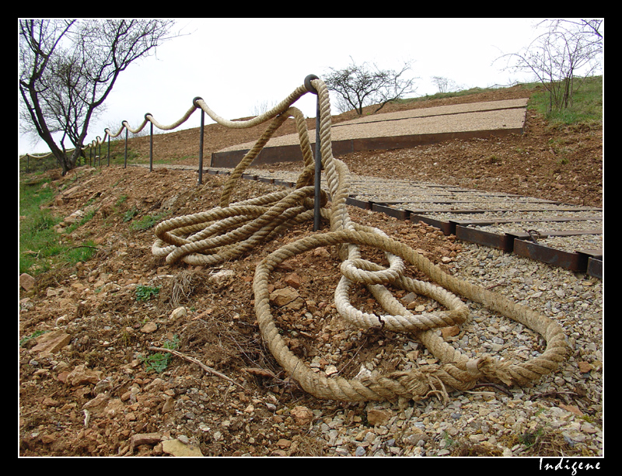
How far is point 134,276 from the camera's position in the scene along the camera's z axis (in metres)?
3.31

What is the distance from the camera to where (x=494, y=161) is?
702 cm

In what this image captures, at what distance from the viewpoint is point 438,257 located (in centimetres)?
267

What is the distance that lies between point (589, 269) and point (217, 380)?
177 centimetres

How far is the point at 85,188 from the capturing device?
884cm

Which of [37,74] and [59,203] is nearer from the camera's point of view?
[59,203]

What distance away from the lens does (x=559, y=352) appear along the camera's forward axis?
1.78 metres

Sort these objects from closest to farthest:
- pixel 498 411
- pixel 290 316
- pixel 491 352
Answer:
pixel 498 411 → pixel 491 352 → pixel 290 316

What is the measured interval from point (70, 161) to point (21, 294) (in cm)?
1102

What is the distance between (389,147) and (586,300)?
675 cm

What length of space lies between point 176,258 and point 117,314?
658 mm

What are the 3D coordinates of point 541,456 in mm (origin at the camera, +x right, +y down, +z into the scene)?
(717, 679, 1447)

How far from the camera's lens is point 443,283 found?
2320 millimetres

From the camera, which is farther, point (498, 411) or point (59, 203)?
point (59, 203)

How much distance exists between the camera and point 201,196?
15.6 feet

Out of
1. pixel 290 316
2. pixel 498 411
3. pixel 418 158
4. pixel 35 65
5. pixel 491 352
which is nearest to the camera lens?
pixel 498 411

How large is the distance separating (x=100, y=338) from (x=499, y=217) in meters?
2.60

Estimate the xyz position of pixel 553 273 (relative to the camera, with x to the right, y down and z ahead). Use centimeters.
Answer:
(119, 18, 229)

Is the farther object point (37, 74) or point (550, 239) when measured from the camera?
point (37, 74)

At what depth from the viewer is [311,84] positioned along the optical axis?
295cm

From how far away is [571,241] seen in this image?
8.17 ft

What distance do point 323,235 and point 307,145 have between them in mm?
844

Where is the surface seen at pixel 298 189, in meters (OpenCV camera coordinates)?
(-0.08, -0.34, 3.25)
